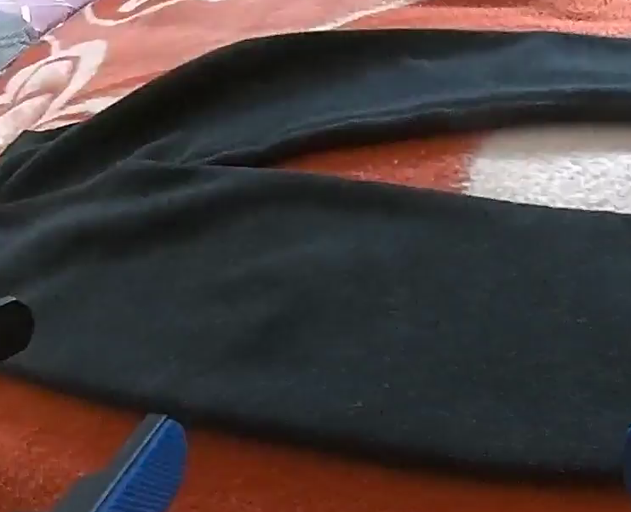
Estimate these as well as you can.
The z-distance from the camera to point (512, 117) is 26.6 cm.
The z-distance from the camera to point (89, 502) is 7.9 cm.
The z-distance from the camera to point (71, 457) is 19.6 cm.
